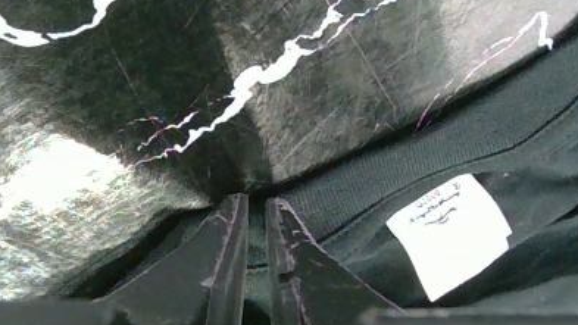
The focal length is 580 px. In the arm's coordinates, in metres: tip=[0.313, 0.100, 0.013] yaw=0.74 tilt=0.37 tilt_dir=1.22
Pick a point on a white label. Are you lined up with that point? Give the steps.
White label: at (455, 230)
Spot straight below the gripper: (252, 210)
Offset right in the image ≈ 0.059 m
Offset up in the image ≈ -0.017 m
Image right, in the arm's axes = (cos(yaw), sin(yaw)) = (cos(0.74), sin(0.74)) = (0.738, 0.674)
Image up, in the arm's axes = (-sin(yaw), cos(yaw)) = (-0.674, 0.738)
Move = offset right × image right + offset up × image up = 0.059 × (0.738, 0.674) + (-0.017) × (-0.674, 0.738) = (0.055, 0.027) m
New position = tip + move = (0.313, 0.100) + (0.055, 0.027) = (0.368, 0.127) m
Length of the move = √(0.055² + 0.027²) = 0.061 m
Lined up (within 0.02 m)? 0.061 ≥ 0.02, so no
